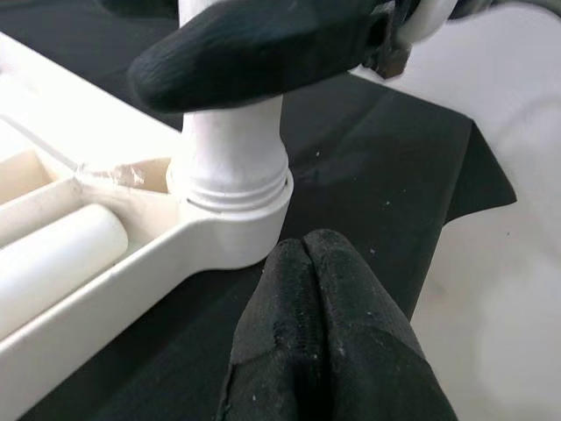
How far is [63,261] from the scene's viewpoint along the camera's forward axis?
145 mm

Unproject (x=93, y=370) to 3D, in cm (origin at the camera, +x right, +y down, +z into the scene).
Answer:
(-7.6, 6.5, 14.2)

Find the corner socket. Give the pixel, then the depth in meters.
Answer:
[233, 198], 0.161 meters

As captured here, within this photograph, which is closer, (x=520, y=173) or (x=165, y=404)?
(x=165, y=404)

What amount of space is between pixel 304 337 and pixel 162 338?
0.383 feet

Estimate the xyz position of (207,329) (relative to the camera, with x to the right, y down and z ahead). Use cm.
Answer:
(-3.5, 5.5, 16.3)

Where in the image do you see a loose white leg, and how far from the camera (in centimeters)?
[53, 263], 14.2 centimeters

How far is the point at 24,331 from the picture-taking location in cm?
10.7

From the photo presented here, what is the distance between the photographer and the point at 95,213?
0.169 meters

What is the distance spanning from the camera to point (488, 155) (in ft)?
1.161

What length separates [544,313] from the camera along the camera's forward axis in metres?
0.440

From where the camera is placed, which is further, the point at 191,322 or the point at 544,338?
the point at 544,338

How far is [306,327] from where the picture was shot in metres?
0.063

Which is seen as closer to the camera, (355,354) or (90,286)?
(355,354)

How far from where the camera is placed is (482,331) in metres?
0.504

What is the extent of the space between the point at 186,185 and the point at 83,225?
0.164ft

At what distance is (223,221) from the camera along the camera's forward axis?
16.3 centimetres

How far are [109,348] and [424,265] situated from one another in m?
0.180

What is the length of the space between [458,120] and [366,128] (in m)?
0.112
